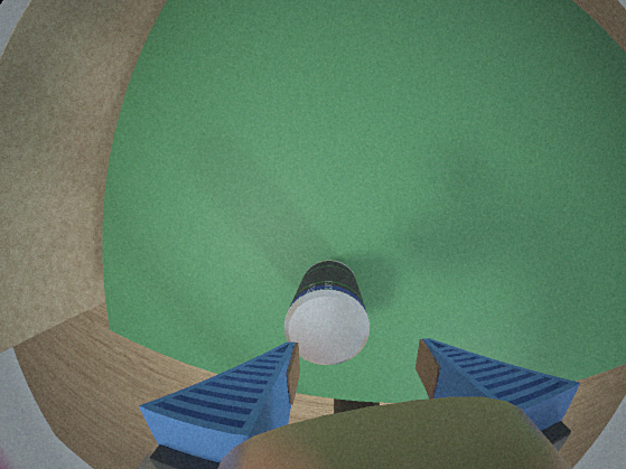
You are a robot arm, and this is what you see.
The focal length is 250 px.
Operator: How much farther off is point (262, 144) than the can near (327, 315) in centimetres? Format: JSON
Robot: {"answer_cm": 11.3}
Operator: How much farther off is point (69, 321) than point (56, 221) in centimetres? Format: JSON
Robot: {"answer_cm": 92.2}
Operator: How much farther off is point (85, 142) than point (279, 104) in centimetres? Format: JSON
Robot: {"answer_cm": 5.2}
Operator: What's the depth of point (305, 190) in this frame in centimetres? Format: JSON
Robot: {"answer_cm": 29.1}
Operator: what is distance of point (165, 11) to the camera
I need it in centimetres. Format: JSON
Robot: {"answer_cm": 27.9}
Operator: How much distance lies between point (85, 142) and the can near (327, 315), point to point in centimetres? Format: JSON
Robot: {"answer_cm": 55.0}
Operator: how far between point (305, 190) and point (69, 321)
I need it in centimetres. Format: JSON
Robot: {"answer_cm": 221.7}
